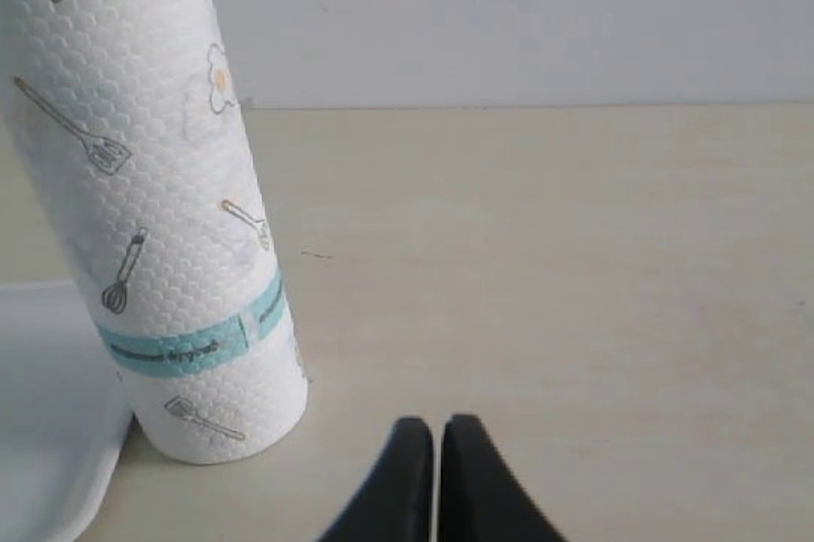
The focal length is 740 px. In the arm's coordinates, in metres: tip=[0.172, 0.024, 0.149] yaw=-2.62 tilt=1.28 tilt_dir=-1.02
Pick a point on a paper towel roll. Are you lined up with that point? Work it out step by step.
Paper towel roll: at (158, 228)
Spot straight below the gripper: below the image
Offset right in the image ~ -0.106 m
Offset up in the image ~ 0.149 m
Image right, in the arm's axes = (cos(yaw), sin(yaw)) = (cos(-2.62), sin(-2.62)) = (-0.867, -0.498)
Image up, in the arm's axes = (-sin(yaw), cos(yaw)) = (0.498, -0.867)
Move = offset right * image right + offset up * image up = -0.106 * (-0.867, -0.498) + 0.149 * (0.498, -0.867) = (0.166, -0.076) m
New position = tip + move = (0.172, 0.024) + (0.166, -0.076) = (0.338, -0.052) m
Distance to move = sqrt(0.166**2 + (-0.076)**2) = 0.183 m
Lined up (within 0.02 m)? 0.183 >= 0.02, so no
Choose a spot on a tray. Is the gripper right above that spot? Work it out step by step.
Tray: at (26, 437)
Spot straight below the gripper: below the image
Offset right in the image ~ -0.210 m
Offset up in the image ~ 0.164 m
Image right, in the arm's axes = (cos(yaw), sin(yaw)) = (cos(-2.62), sin(-2.62)) = (-0.867, -0.498)
Image up, in the arm's axes = (-sin(yaw), cos(yaw)) = (0.498, -0.867)
Move = offset right * image right + offset up * image up = -0.210 * (-0.867, -0.498) + 0.164 * (0.498, -0.867) = (0.264, -0.038) m
New position = tip + move = (0.172, 0.024) + (0.264, -0.038) = (0.436, -0.014) m
Distance to move = sqrt(0.264**2 + (-0.038)**2) = 0.267 m
Lined up (within 0.02 m)? 0.267 >= 0.02, so no
